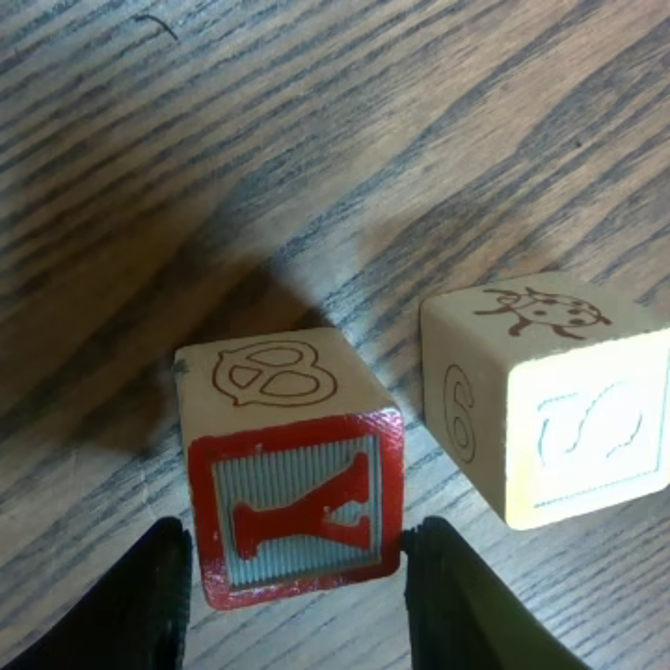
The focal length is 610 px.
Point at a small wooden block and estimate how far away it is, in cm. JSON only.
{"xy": [293, 419], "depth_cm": 8.1}
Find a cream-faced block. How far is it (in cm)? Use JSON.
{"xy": [557, 363], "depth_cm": 8.4}
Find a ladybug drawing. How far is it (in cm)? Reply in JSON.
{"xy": [540, 308], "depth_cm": 9.7}
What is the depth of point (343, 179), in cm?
9.9
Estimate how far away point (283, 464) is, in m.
0.081
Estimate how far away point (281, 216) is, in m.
0.099
